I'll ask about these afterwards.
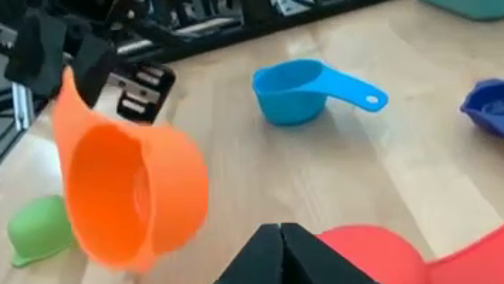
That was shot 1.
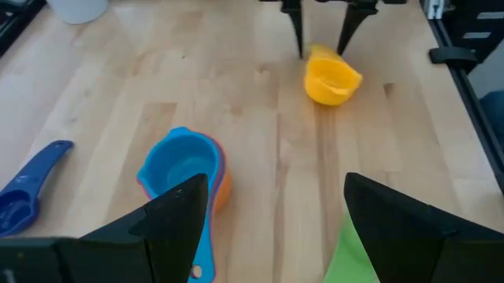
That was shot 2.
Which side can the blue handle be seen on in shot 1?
right
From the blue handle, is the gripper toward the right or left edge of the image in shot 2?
right
